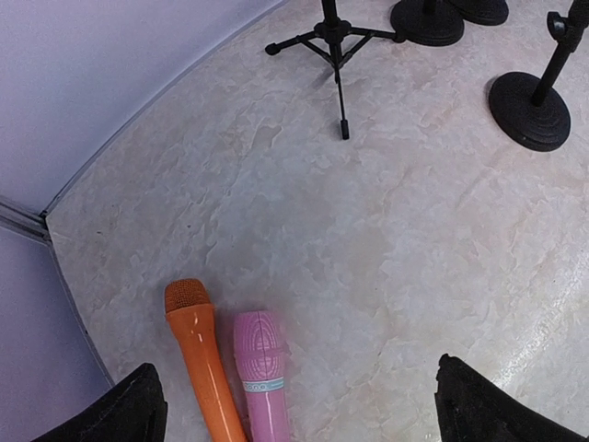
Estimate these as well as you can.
Ignoring the half of the frame that the orange microphone seen at (189, 308) is in, which half remains to look at, right or left?
A) right
B) left
-> A
Suppose the orange microphone seen at (189, 308) gets bumped rightward in the photo. Does that move it toward the centre?
A) yes
B) no
-> A
